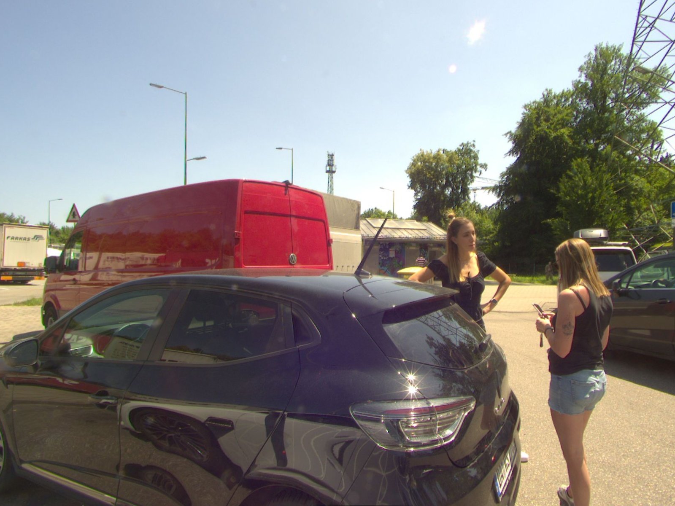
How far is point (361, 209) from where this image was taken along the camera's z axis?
31.7 ft

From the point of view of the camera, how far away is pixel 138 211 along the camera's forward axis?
21.3 feet

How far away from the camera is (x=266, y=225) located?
208 inches

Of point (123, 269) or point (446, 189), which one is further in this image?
point (446, 189)

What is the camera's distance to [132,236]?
6.52 metres

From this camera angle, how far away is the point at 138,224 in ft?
21.2

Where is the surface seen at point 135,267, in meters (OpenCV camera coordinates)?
(-3.00, 0.21, 6.36)

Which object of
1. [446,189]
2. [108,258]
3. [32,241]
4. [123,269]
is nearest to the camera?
[123,269]

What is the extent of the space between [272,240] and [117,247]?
305cm

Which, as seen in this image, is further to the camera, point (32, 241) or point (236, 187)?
point (32, 241)

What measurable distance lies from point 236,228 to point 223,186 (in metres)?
0.61

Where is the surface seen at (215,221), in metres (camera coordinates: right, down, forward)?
(-1.51, -0.38, 5.25)

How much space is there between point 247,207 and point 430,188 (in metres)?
60.0

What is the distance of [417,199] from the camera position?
63.7 metres

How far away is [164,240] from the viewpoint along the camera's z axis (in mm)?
5892

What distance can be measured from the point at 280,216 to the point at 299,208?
1.23 ft

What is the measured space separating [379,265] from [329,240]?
915 inches

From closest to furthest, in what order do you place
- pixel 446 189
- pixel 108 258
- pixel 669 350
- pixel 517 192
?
1. pixel 669 350
2. pixel 108 258
3. pixel 517 192
4. pixel 446 189

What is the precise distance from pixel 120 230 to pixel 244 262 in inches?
117

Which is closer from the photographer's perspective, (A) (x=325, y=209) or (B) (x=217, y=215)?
(B) (x=217, y=215)

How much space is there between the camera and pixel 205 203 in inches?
212

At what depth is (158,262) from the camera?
5945 mm

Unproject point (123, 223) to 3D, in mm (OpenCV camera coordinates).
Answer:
(-3368, -439, 6765)
